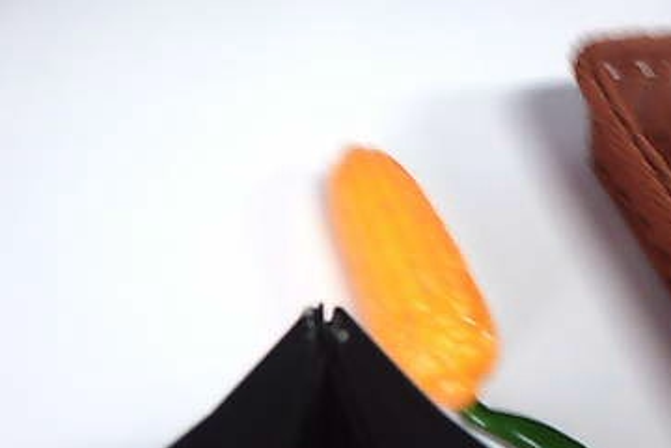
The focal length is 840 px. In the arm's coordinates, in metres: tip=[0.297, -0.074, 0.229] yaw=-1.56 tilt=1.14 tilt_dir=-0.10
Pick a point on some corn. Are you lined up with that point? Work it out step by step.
Corn: pixel (409, 269)
Spot straight below the gripper: below the image
Offset right in the image ~ 0.071 m
Offset up in the image ~ 0.139 m
Image right, in the arm's axes = (cos(yaw), sin(yaw)) = (cos(-1.56), sin(-1.56)) = (0.011, -1.000)
Image up, in the arm's axes = (-sin(yaw), cos(yaw)) = (1.000, 0.011)
Move = offset right * image right + offset up * image up = 0.071 * (0.011, -1.000) + 0.139 * (1.000, 0.011) = (0.140, -0.069) m
Target = tip + move = (0.297, -0.074) + (0.140, -0.069) = (0.437, -0.143) m
Distance to move = sqrt(0.140**2 + (-0.069)**2) = 0.156 m
Lined up (within 0.02 m)? 0.156 >= 0.02, so no
